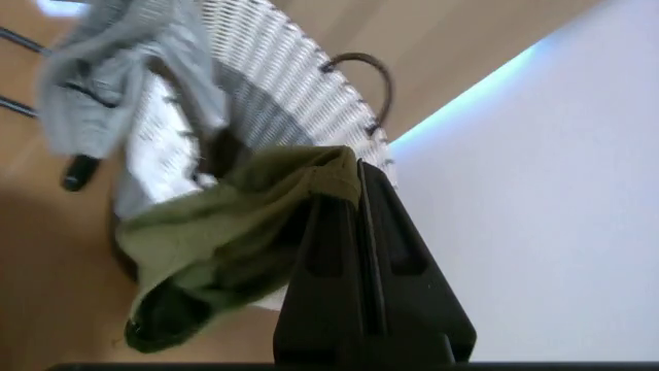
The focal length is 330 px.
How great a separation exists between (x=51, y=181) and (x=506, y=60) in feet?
3.100

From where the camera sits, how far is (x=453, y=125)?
824mm

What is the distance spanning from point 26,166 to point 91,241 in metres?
0.172

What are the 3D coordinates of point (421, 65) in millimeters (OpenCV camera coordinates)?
(238, -300, 840)

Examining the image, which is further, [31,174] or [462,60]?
[462,60]

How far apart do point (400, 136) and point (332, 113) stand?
1.473 feet

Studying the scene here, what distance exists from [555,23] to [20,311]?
3.559 ft

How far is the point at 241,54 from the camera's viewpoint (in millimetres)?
602

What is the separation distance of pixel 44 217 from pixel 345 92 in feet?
1.840

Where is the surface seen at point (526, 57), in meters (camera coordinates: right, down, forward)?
(0.427, -0.274, 0.712)

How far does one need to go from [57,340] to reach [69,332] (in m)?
0.018

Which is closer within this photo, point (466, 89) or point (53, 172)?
point (53, 172)

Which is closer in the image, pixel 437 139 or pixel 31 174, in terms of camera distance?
pixel 31 174

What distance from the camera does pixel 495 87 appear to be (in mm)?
762

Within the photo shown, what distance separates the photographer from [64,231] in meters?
0.586

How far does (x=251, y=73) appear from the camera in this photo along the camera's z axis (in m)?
0.621

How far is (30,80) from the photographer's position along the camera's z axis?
0.645 metres

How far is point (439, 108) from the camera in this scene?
0.878 m

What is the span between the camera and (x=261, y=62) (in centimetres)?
60.4

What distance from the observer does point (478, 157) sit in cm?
77.4

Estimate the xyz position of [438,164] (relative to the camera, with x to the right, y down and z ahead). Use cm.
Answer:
(27.9, -5.3, 84.1)
